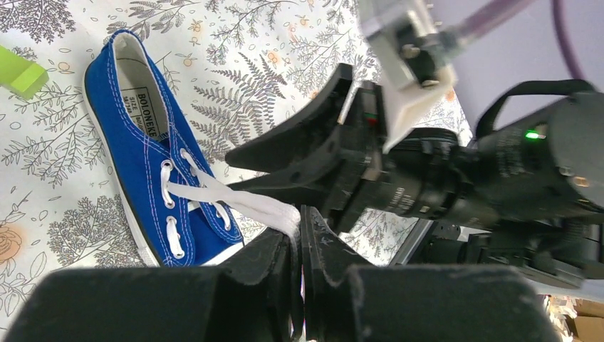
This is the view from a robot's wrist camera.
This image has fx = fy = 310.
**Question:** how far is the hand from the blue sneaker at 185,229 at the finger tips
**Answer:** ~15.7 centimeters.

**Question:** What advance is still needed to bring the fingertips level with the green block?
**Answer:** ~12.2 centimeters.

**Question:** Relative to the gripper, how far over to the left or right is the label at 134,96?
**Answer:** 15.3 centimeters to the left.

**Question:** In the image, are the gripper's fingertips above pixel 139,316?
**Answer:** Yes.

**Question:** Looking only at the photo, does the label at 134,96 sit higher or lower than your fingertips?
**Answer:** Higher.

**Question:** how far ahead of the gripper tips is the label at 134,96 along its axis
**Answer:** ~15.3 centimeters.

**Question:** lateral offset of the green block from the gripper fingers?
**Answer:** 20.9 centimeters to the left.

